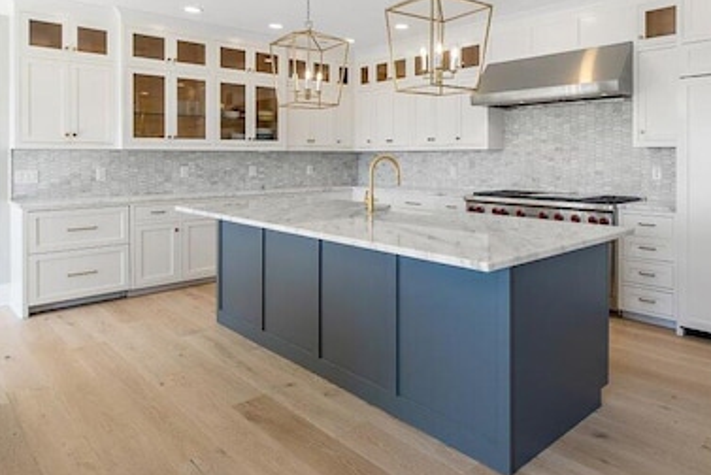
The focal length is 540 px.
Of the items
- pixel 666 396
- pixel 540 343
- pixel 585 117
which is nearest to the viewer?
pixel 540 343

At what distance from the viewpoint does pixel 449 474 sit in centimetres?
223

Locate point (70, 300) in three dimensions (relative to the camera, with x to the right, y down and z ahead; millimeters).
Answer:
(-2325, 487, 4848)

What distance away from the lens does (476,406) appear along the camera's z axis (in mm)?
2280

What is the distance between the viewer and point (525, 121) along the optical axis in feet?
16.4

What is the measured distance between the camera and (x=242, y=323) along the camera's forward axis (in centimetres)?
393

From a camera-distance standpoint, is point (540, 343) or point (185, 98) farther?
point (185, 98)

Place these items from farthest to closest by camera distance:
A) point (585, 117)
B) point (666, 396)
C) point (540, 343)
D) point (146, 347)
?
point (585, 117) → point (146, 347) → point (666, 396) → point (540, 343)

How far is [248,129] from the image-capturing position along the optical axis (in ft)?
18.8

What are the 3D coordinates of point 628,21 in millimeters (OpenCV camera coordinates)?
(2161, -1700, 3862)

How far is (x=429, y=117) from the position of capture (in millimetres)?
5659

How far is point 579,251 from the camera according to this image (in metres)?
2.45

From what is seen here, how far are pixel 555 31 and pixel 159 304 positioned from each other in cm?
414

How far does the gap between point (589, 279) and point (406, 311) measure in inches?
35.3

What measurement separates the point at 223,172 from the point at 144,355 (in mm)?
2742

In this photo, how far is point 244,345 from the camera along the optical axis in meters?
3.76

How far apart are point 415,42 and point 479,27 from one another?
3.10ft

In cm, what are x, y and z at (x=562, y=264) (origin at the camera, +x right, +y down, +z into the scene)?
(93, 12, 234)

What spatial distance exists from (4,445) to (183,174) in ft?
11.3

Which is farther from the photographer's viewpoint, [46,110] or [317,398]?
[46,110]

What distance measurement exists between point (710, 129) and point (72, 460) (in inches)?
153

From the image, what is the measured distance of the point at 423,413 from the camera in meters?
2.53

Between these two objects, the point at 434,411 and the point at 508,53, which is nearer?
the point at 434,411
